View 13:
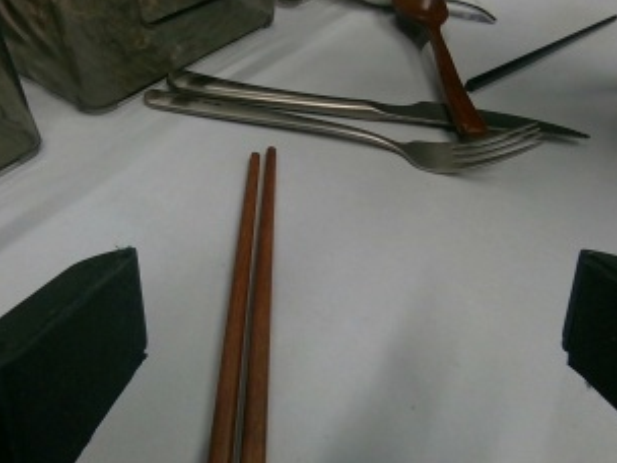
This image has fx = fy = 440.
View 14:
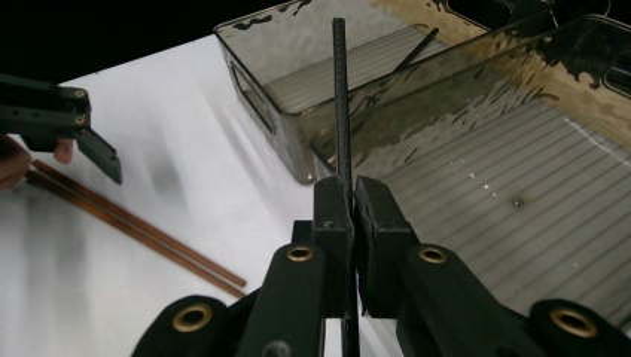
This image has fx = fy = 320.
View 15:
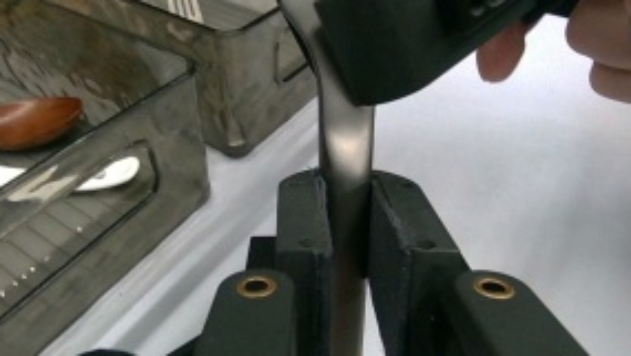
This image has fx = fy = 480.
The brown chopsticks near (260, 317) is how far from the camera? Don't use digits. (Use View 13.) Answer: fifteen centimetres
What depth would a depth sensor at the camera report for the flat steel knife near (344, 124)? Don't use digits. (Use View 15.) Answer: nine centimetres
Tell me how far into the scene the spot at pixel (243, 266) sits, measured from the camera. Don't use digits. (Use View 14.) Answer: twenty-three centimetres
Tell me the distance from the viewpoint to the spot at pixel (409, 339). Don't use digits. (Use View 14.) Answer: seven centimetres
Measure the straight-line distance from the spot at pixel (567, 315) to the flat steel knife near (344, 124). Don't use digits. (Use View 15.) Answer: seventeen centimetres
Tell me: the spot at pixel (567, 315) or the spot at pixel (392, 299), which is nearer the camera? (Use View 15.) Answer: the spot at pixel (392, 299)
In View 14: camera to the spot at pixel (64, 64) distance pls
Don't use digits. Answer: forty-five centimetres
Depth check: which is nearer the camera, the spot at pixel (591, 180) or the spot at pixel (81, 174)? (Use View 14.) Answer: the spot at pixel (591, 180)
